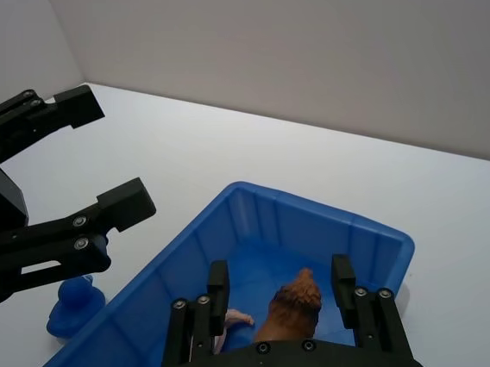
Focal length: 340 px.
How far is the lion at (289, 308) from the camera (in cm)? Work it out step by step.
Actual size: about 3.0 cm
Edges: (271, 300), (317, 321)
Size in the image = sqrt((317 - 271)^2 + (321 - 300)^2) = 51 px
Distance = focal length * actual size / size in the image = 340 * 3.0 / 51 = 20.0 cm
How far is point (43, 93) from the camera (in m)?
0.70
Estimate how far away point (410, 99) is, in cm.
44.1
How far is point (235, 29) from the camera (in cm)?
50.1
